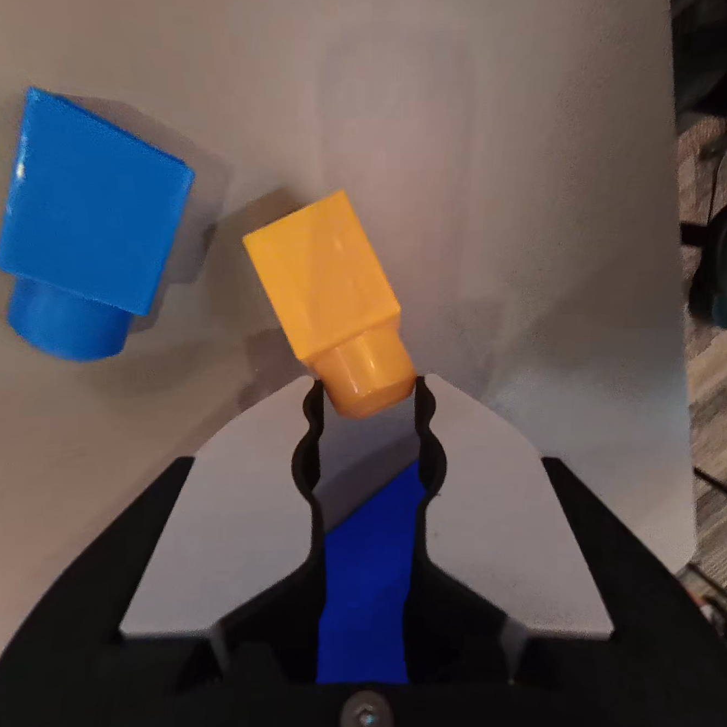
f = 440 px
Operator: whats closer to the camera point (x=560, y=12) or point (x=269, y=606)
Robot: Point (x=269, y=606)
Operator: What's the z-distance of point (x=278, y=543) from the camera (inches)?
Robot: About 2.8 inches
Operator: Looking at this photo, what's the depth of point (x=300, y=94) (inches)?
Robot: About 5.5 inches
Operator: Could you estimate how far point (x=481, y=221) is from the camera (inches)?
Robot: About 7.1 inches
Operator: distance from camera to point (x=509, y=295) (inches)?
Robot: About 7.9 inches
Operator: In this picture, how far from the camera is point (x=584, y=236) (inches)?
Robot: About 8.0 inches
